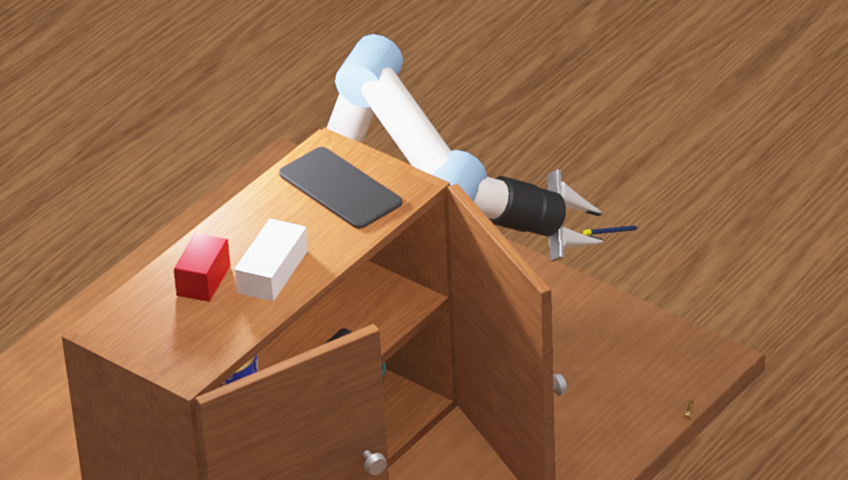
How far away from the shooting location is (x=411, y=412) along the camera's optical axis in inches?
173.42

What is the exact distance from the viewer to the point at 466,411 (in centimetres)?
440.5

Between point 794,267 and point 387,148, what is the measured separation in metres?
0.787

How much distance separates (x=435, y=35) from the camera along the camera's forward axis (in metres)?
6.343

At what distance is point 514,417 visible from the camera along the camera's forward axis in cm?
425.2

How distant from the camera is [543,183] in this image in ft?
19.622

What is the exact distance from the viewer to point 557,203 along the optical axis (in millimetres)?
4368

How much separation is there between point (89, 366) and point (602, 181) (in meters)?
2.113

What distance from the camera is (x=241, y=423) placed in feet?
12.978

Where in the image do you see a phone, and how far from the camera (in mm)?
(340,187), 4194 mm

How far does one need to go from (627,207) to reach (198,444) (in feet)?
6.812

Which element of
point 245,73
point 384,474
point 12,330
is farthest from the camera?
point 245,73

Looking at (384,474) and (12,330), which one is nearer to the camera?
(384,474)

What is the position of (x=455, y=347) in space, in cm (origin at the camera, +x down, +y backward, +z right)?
(13.8, -436.4, 4.0)

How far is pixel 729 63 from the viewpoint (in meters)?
6.236

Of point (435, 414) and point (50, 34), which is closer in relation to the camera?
point (435, 414)

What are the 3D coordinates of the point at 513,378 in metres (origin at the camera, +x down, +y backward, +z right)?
(0.172, -4.210, 0.111)

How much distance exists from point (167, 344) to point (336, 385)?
205 millimetres
